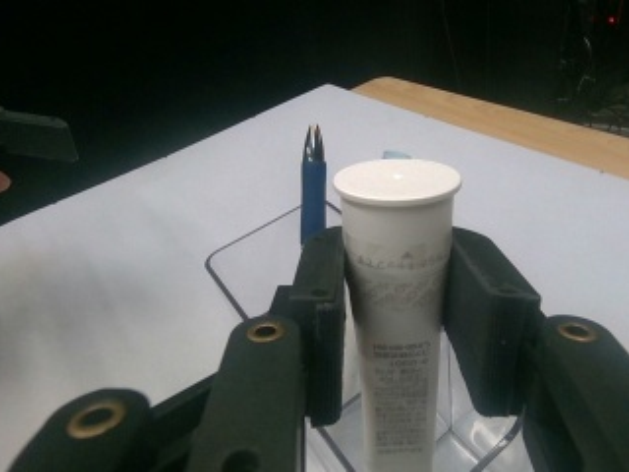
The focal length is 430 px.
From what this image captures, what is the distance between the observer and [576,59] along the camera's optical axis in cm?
162.3

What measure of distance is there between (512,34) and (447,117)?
1.321 m

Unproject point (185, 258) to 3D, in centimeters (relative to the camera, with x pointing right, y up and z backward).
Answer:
(-10.7, -1.9, -36.7)

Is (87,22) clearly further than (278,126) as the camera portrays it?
Yes

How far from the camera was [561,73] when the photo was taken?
60.73 inches

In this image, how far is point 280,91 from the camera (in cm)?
81.4

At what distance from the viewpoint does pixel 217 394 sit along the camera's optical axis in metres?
0.057

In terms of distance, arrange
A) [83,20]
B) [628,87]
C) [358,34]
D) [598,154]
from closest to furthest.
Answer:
[598,154], [83,20], [358,34], [628,87]

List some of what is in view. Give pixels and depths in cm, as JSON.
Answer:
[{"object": "white tube", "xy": [398, 286], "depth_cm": 9.0}]

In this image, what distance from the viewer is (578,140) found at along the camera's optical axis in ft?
1.346

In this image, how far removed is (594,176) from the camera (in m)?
0.332

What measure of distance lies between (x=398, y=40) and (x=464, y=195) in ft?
3.412

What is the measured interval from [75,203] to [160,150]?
0.226m

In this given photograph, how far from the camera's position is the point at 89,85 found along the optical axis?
2.017ft

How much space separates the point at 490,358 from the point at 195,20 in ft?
2.444

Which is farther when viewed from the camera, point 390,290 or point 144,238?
point 144,238

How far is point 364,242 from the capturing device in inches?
3.47

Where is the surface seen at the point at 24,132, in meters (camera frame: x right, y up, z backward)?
(-0.172, 0.062, -0.267)
